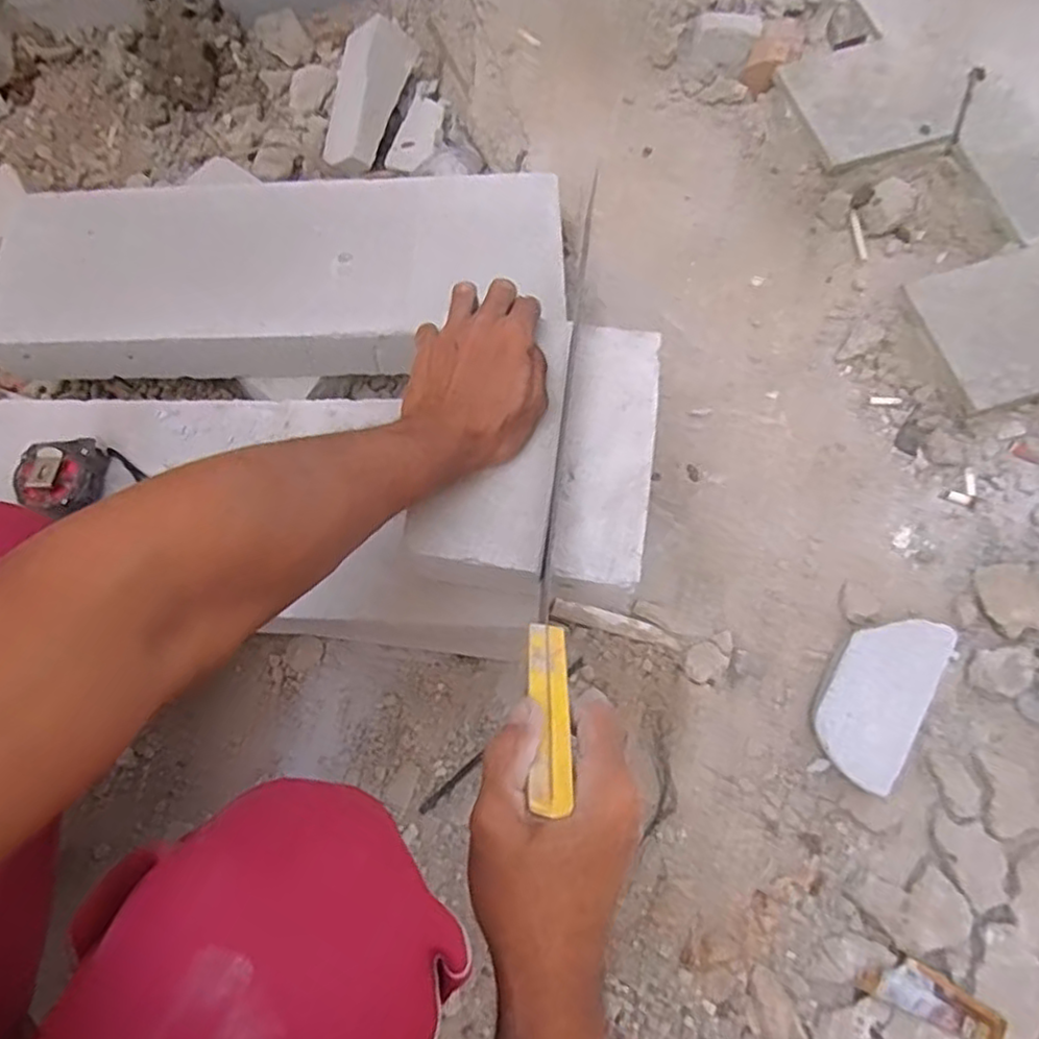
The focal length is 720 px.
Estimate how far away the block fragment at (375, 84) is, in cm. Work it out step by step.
Edge pixels: (394, 21), (331, 167)
Physical size ≈ 21.5 cm
Size in pixels = sqrt((394 - 331)^2 + (167 - 21)^2) = 159 px
Distance from the camera = focal length * physical size / size in pixels = 720 * 21.5 / 159 = 97.4 cm
